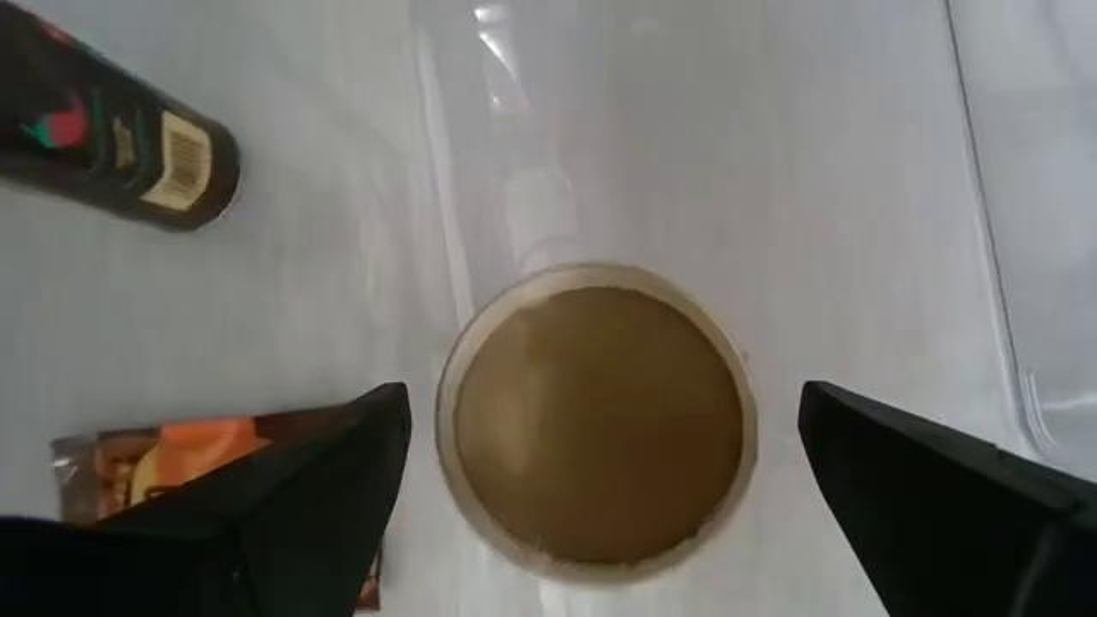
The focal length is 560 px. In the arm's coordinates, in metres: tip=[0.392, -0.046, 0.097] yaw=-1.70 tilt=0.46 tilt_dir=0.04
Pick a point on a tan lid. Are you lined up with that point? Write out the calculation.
Tan lid: pixel (597, 420)
Where the gripper would land: (614, 404)
Error right in the picture ≈ -0.004 m
Error up in the picture ≈ -0.003 m
Picture right, in the arm's axes = (cos(yaw), sin(yaw)) = (cos(-1.70), sin(-1.70)) = (-0.129, -0.992)
Picture up, in the arm's axes = (-sin(yaw), cos(yaw)) = (0.992, -0.129)
Move = error right × picture right + error up × picture up = -0.004 × (-0.129, -0.992) + (-0.003) × (0.992, -0.129) = (-0.002, 0.004) m
Goal = tip + move = (0.392, -0.046) + (-0.002, 0.004) = (0.390, -0.042) m
Distance to move = √((-0.002)² + 0.004²) = 0.004 m
Lined up (within 0.02 m)? 0.004 < 0.02, so yes
